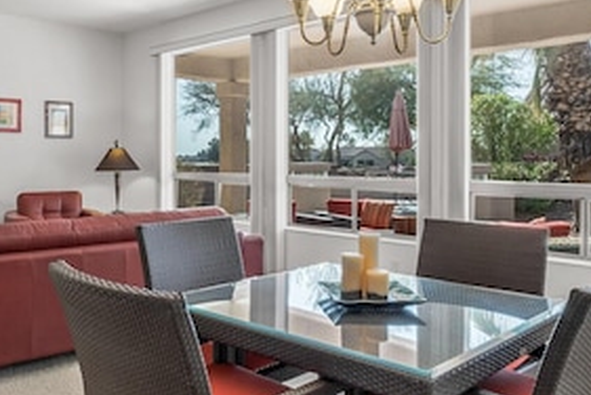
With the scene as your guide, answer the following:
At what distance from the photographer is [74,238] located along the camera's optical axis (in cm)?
343

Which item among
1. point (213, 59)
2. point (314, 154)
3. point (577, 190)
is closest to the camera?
point (577, 190)

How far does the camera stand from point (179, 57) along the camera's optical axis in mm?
6633

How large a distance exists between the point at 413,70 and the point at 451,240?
7.02 feet

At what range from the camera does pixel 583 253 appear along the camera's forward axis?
13.1 ft

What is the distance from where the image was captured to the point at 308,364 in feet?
5.86

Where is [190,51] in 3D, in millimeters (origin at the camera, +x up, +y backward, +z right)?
(1558, -6476, -1137)

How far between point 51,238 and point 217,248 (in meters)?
1.15

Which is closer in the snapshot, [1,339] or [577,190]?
[1,339]

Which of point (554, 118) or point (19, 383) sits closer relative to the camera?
point (19, 383)

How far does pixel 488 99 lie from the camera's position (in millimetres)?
4301

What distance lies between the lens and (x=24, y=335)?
10.6 feet

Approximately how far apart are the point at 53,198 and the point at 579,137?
4.60 m

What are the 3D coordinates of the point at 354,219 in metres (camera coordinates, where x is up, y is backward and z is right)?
(-0.17, -5.15, 0.44)

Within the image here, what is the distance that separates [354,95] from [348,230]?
1.10 metres

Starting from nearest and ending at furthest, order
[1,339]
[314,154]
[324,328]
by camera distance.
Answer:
[324,328] < [1,339] < [314,154]

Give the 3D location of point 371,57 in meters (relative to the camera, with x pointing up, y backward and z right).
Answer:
(1.12, -5.02, 0.57)

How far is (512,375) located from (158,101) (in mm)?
5172

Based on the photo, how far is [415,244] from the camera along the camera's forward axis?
4.56 m

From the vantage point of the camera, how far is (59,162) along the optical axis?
656cm

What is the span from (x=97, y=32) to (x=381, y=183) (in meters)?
3.88

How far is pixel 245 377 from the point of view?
2.06 meters

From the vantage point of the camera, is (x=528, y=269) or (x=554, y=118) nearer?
(x=528, y=269)
